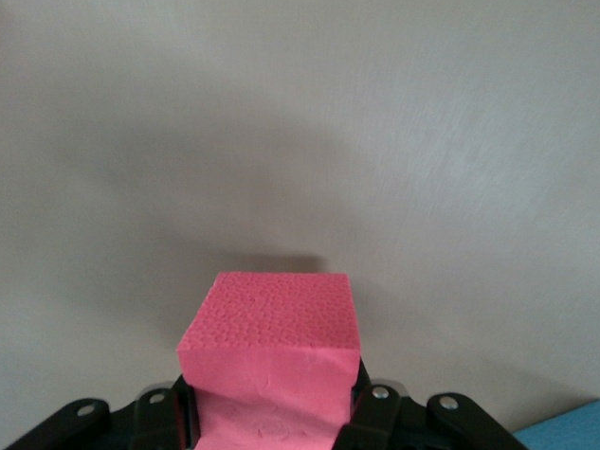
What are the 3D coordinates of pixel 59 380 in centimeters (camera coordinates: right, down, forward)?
(-14.5, 9.4, 22.0)

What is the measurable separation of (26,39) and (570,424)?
0.349 metres

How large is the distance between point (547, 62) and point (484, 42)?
0.102 feet

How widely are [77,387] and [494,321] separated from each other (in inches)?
9.71

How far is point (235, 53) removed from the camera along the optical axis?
174 mm

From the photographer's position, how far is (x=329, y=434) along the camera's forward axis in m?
0.123

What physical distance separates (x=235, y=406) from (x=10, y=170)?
0.173 m

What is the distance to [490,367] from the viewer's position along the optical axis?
0.676ft

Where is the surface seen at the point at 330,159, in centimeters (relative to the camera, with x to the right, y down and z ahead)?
(1.5, -3.3, 18.4)

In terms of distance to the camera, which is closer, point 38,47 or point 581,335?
point 38,47

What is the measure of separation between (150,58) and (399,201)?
5.55 inches

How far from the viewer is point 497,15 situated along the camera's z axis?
0.166 m

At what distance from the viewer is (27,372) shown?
220mm

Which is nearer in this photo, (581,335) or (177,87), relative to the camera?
(177,87)

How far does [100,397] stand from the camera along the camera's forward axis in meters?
0.221

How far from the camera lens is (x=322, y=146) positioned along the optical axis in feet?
0.598

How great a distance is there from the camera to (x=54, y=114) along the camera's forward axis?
18.4 cm

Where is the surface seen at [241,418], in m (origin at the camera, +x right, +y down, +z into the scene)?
(-0.020, 0.064, 0.121)

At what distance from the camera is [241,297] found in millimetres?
148

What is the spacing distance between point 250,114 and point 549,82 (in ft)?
0.470
